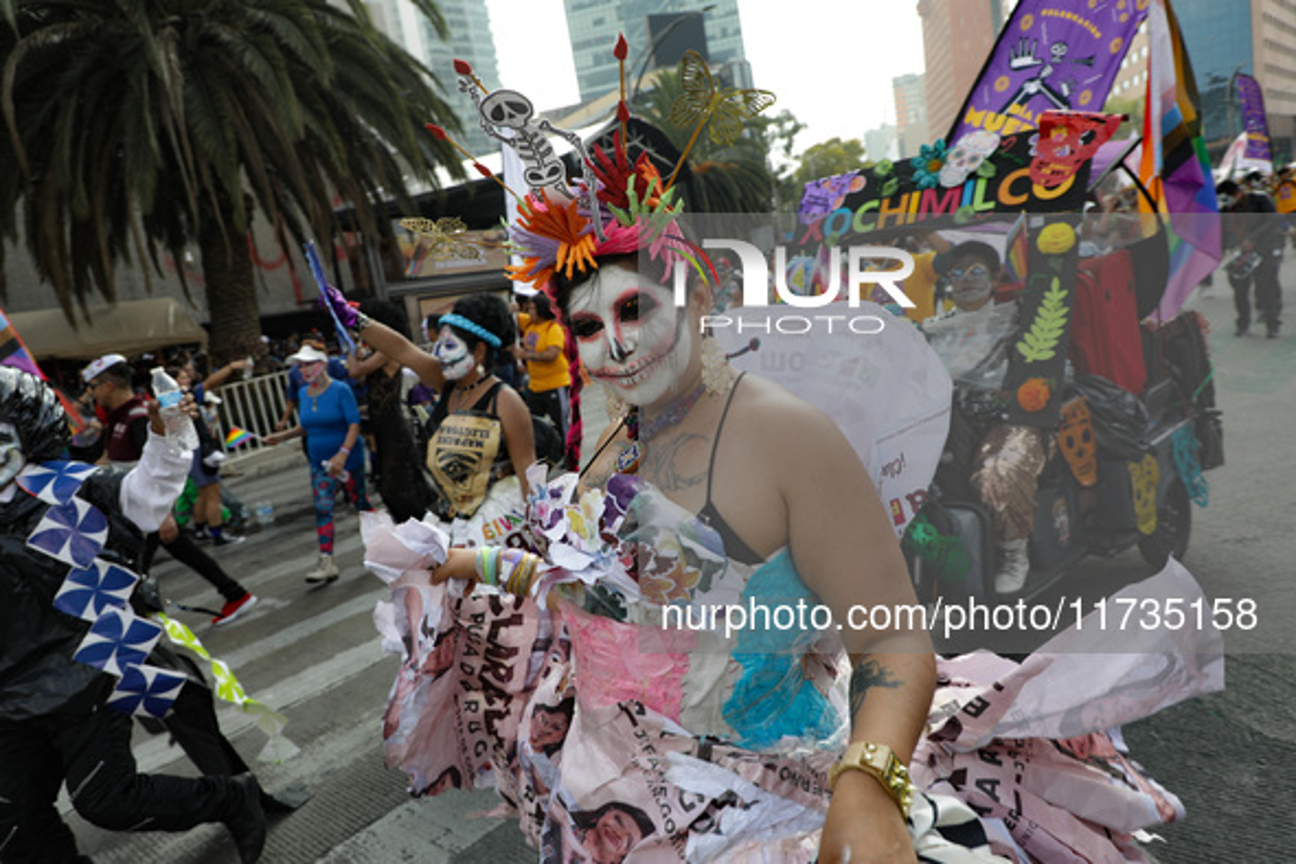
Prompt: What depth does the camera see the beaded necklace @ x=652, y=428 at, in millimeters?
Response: Around 1249 mm.

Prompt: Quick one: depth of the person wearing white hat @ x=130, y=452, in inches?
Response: Around 185.8 in.

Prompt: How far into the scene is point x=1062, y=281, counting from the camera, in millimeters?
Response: Around 960 mm.

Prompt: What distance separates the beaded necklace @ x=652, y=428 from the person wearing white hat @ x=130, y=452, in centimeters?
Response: Around 417.9 cm.

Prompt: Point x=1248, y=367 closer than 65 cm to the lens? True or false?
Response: False.

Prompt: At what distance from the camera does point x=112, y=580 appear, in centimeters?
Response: Around 218.0 cm.

